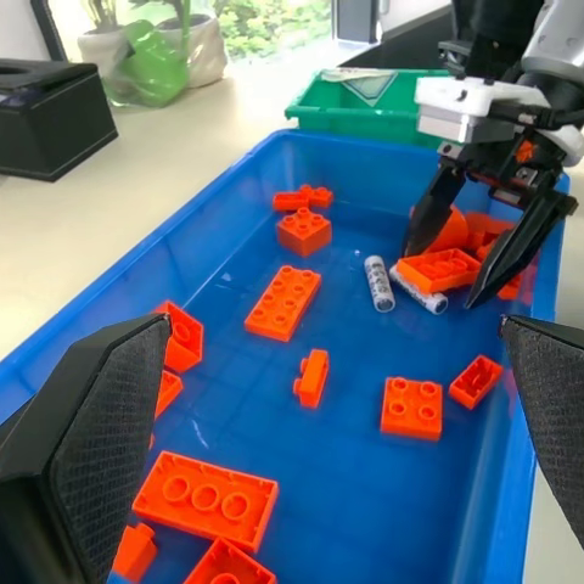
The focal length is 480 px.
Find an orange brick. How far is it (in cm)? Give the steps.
Location: (411, 413)
Endpoints: (383, 404), (442, 413)
Apparent size = sqrt((442 - 383)^2 + (413 - 404)^2) = 60 px
True size ≈ 2.9 cm
Distance = focal length * true size / apparent size = 480 * 2.9 / 60 = 23.2 cm
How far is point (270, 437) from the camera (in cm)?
24.6
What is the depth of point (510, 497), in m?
0.152
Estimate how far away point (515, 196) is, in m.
0.268
